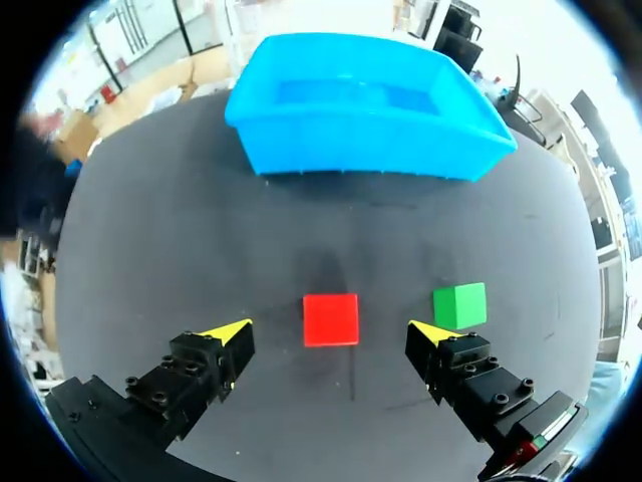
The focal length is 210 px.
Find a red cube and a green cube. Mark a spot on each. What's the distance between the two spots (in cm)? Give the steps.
Red cube: pixel (331, 315), depth ~ 11.3 cm
Green cube: pixel (459, 305), depth ~ 11.7 cm
Offset across the image ~ 8.5 cm
Depth offset = 11.7 - 11.3 = 0.4 cm
Straight-line distance = sqrt(offset across the image**2 + depth offset**2) = sqrt(8.5**2 + 0.4**2) = 8.5 cm
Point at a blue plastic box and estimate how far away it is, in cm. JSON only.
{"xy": [348, 123], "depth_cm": 11.4}
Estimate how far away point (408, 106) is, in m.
0.204
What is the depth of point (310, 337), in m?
0.109
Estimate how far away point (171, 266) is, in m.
0.140
